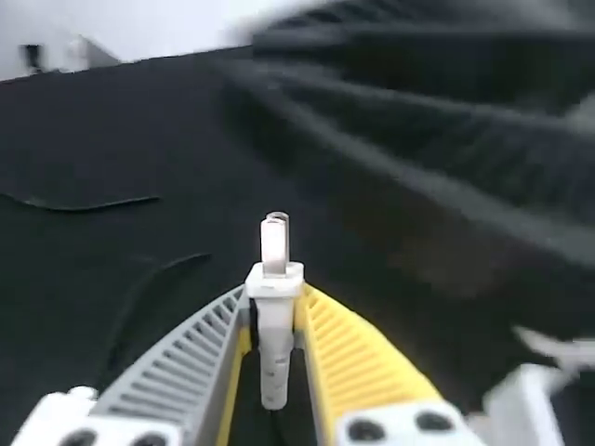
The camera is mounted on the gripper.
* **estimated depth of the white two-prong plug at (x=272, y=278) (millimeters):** 120
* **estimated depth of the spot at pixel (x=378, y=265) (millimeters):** 345
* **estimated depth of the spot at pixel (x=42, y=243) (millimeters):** 300
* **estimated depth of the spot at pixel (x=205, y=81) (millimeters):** 518
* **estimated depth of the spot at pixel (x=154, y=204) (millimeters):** 348
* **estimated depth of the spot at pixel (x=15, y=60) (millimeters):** 1329
